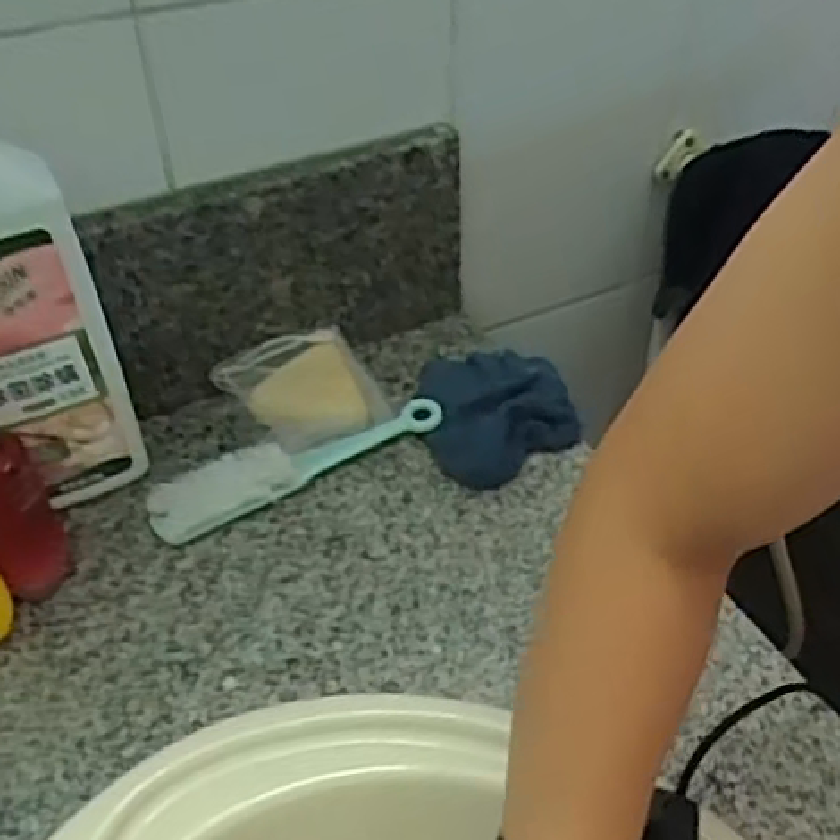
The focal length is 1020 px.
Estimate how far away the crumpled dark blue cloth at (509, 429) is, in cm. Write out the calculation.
Edge pixels: (427, 436), (581, 436)
Real size across the view ≈ 11.0 cm
Size in pixels = 581 - 427 = 154 px
Distance = focal length × real size / size in pixels = 1020 × 11.0 / 154 = 72.9 cm
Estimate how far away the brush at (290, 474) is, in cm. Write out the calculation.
Edge pixels: (149, 525), (425, 398)
Real size across the view ≈ 20.5 cm
Size in pixels = √((425 - 149)² + (525 - 398)²) = 304 px
Distance = focal length × real size / size in pixels = 1020 × 20.5 / 304 = 68.8 cm
